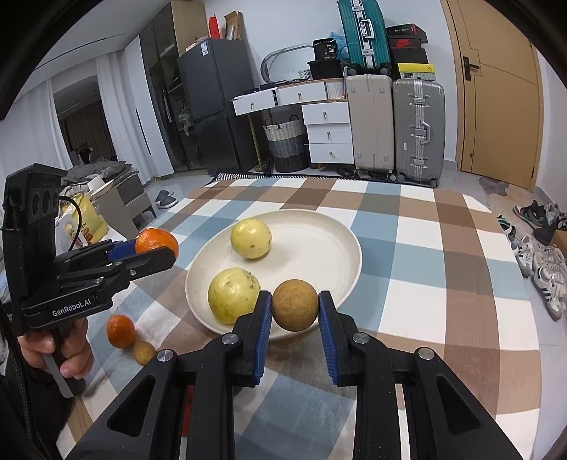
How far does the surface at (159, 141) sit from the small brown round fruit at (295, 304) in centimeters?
392.4
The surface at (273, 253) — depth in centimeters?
32.9
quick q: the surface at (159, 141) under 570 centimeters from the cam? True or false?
True
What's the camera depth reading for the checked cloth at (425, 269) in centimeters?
25.3
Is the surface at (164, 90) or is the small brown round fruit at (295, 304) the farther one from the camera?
surface at (164, 90)
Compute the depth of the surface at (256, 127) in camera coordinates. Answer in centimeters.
213.5
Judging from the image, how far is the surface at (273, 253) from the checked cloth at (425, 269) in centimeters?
22.2
